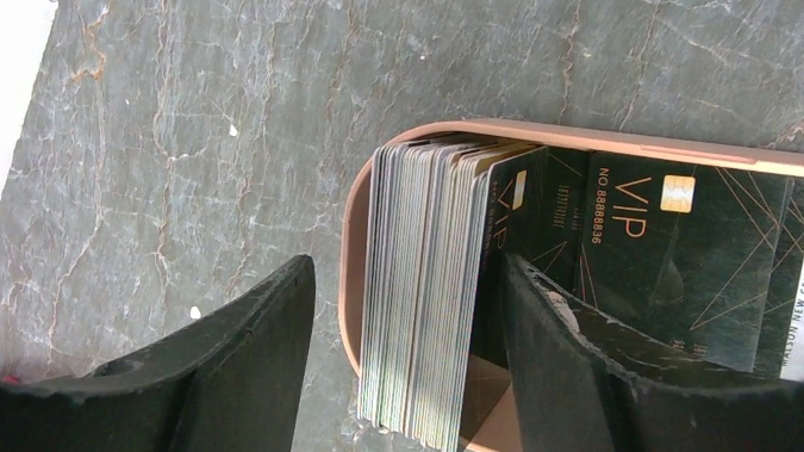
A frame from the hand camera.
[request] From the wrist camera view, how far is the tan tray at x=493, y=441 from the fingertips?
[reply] ~0.065 m
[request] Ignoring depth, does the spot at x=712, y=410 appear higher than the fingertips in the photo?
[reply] no
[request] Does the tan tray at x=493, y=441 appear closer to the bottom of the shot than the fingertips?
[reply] yes
